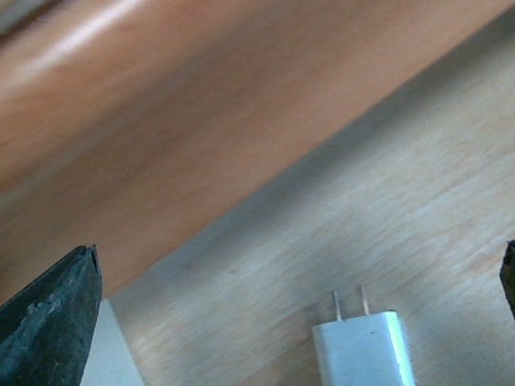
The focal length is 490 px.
[request] Work out how much the end effector should move sideways and vertically to point at the charger seen at (368, 378). In centimeters, please. Tell me briefly.
[reply] Just 4.3 centimetres to the right and 10.9 centimetres down.
[request] What's the camera's distance to the charger seen at (368, 378) (centimeters)? Tell me briefly.
[reply] 20.5 centimetres or so.
